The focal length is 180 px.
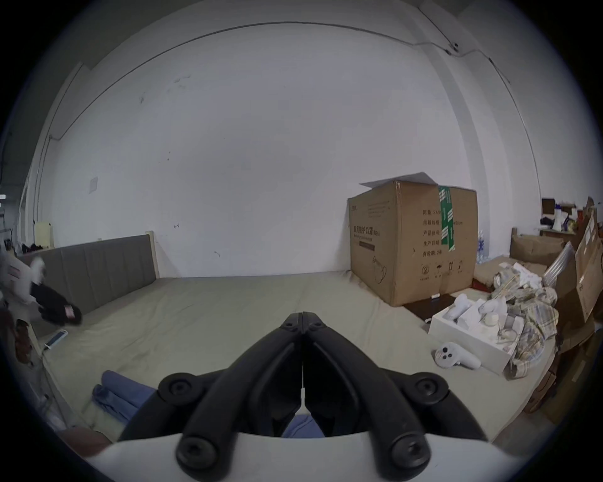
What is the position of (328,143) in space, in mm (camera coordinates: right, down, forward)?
(190, -689, 1121)

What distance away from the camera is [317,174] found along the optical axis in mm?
1143

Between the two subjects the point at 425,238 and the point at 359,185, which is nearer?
the point at 425,238

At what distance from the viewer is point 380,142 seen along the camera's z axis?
113.5 centimetres

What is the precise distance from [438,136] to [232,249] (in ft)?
6.693

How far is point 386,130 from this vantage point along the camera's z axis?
44.32 inches

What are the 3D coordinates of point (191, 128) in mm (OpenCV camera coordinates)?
(-873, -890, 1047)

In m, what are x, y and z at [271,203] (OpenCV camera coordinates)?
(-0.201, -0.252, 1.148)

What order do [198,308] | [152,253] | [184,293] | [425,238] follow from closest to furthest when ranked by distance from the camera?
[425,238]
[198,308]
[184,293]
[152,253]

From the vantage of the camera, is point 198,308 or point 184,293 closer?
point 198,308

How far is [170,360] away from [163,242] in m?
1.126

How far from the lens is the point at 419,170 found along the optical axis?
3.848ft

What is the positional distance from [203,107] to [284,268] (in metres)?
1.449

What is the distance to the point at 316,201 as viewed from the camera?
116.3 cm

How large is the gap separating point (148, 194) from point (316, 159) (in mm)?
1377

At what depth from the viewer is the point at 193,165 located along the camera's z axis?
42.70 inches

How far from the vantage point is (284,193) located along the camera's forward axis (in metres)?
1.146

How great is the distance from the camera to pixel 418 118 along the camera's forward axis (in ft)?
3.680

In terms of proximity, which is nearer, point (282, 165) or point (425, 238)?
point (425, 238)

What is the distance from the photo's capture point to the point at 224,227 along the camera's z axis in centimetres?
114.8

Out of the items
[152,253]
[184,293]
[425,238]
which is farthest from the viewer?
[152,253]

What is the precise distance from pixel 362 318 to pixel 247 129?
1.337m

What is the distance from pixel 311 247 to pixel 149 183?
4.673 ft
